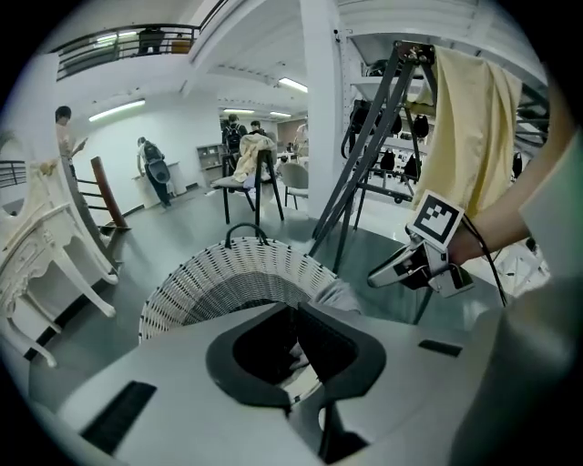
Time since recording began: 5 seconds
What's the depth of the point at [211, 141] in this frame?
about 310.0 centimetres
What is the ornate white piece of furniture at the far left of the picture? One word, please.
Table
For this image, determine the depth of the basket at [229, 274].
about 43.8 centimetres
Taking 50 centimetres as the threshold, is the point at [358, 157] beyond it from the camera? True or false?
false
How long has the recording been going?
5 seconds
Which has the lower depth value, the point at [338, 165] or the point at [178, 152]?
the point at [338, 165]
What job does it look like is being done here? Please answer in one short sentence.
Someone seems to be using hand-held grippers to handle clothes or cloth around a laundry basket.
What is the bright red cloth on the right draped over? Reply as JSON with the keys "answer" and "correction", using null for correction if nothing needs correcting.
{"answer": "a dark folding ladder or stand", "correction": "the cloth is pale yellow, not bright red"}
